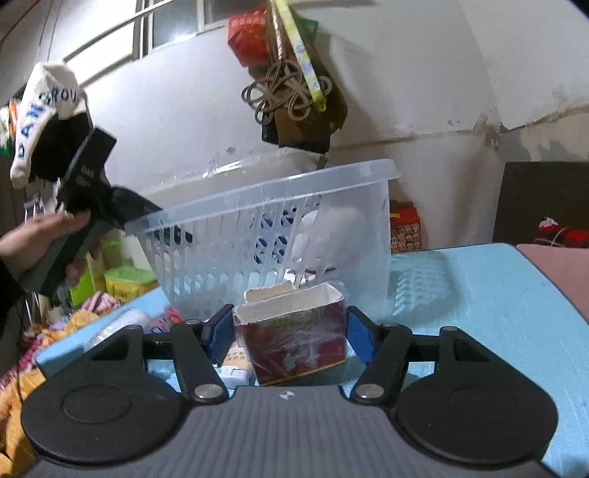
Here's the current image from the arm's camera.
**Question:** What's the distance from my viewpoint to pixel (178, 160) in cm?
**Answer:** 103.3

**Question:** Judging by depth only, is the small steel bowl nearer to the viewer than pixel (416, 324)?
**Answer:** Not in view

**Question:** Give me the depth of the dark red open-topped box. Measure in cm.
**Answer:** 11.8

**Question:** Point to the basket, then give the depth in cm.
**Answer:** (258, 206), 19.3 centimeters

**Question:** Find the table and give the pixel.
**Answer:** (479, 294)

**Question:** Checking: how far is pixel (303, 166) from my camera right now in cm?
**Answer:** 100.8

